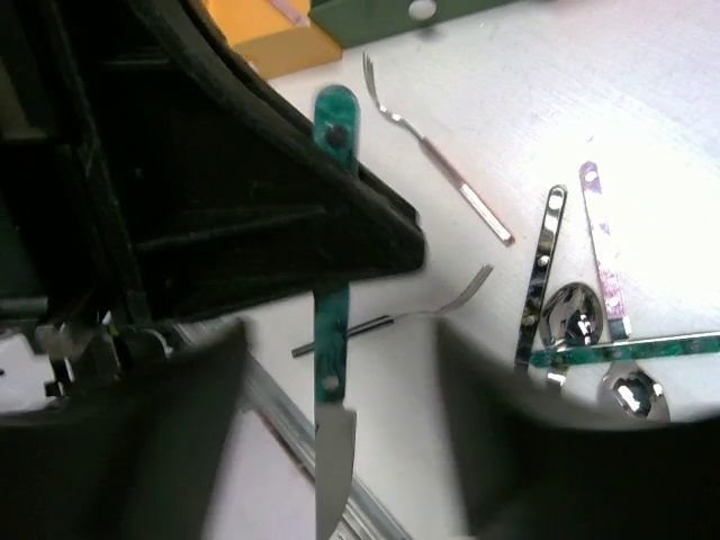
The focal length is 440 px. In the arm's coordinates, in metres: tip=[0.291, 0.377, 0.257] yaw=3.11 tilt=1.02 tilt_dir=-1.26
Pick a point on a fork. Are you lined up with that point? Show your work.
Fork: at (456, 179)
Where the gripper would land if it went straight down: (341, 325)
Offset right in the picture ≈ -0.029 m (as if seen from straight overhead; perspective puts the point's pixel right of the landing spot)
Offset up in the picture ≈ 0.111 m
Picture right, in the arm's axes = (cos(yaw), sin(yaw)) = (cos(3.11), sin(3.11)) = (-1.000, 0.032)
Picture up, in the arm's axes = (-sin(yaw), cos(yaw)) = (-0.032, -1.000)
Move = offset right × picture right + offset up × picture up = -0.029 × (-1.000, 0.032) + 0.111 × (-0.032, -1.000) = (0.025, -0.112) m
Goal = tip + move = (0.291, 0.377) + (0.025, -0.112) = (0.316, 0.265) m
Distance to move = √(0.025² + (-0.112)²) = 0.115 m
Lined up (within 0.02 m)? 0.115 ≥ 0.02, so no
